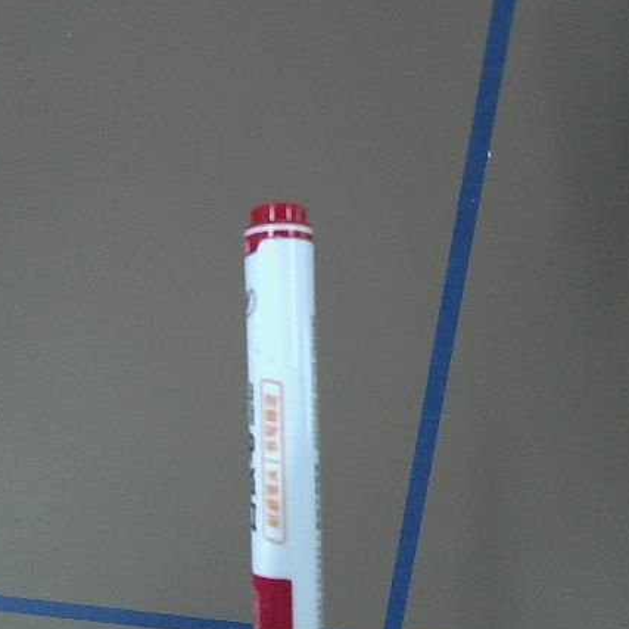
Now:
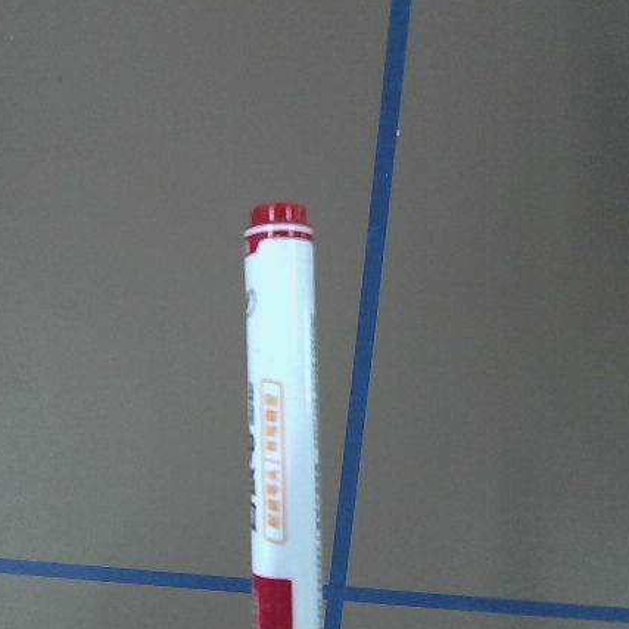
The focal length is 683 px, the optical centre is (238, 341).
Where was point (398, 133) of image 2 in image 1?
[490, 155]
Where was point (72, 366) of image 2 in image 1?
[119, 396]
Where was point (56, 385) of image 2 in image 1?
[100, 416]
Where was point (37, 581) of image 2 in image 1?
[71, 624]
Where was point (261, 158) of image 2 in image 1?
[336, 178]
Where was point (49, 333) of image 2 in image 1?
[95, 361]
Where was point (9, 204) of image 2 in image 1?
[57, 219]
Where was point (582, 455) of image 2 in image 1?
out of view
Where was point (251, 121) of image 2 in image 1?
[327, 137]
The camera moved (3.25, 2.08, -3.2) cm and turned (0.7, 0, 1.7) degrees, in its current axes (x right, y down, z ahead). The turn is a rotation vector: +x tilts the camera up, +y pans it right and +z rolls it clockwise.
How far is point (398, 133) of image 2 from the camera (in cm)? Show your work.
Same point in image 1: (490, 155)
Lens distortion: small
Corrected for the turn = (490, 155) rotated by (-0.7, 0, -1.7) degrees = (484, 157)
Shift in x = 484 - 398 = 86 px
Pixels from centre = 484 - 238 = 246 px
Depth = (focal length * move right - pixels from centre * move ahead) / shift = (683 * 3.25 - 246 * (-3.2)) / 86 = (2219.75 - (-787.2)) / 86 = 3006.95 / 86 = 35.0 cm
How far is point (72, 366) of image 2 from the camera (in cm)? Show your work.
Same point in image 1: (119, 396)
Lens distortion: small
Corrected for the turn = (119, 396) rotated by (-0.7, 0, -1.7) degrees = (121, 408)
Shift in x = 121 - 72 = 49 px
Pixels from centre = 121 - 238 = -117 px
Depth = (focal length * move right - pixels from centre * move ahead) / shift = (683 * 3.25 - (-117) * (-3.2)) / 49 = (2219.75 - 374.4) / 49 = 1845.35 / 49 = 37.7 cm
